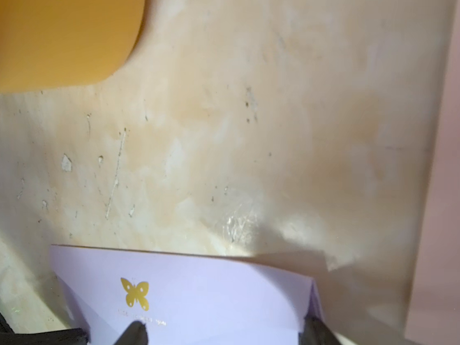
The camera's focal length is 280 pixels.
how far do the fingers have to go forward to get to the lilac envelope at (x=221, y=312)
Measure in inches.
1.1 inches or so.
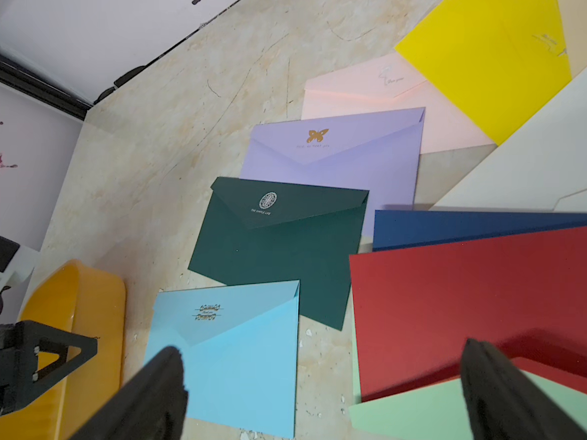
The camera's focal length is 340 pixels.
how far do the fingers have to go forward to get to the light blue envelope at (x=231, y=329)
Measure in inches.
6.7 inches or so.
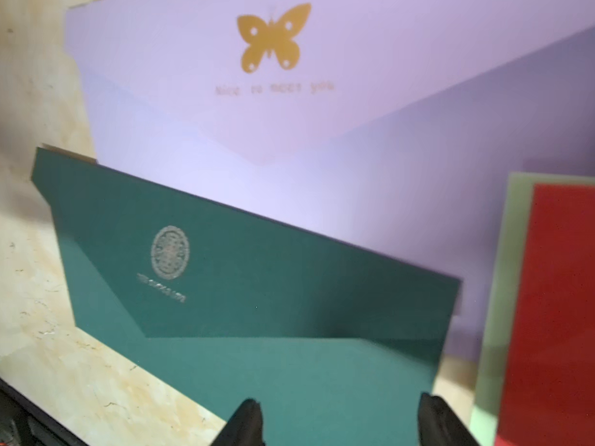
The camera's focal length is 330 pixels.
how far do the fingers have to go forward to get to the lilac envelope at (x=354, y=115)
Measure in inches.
1.6 inches or so.
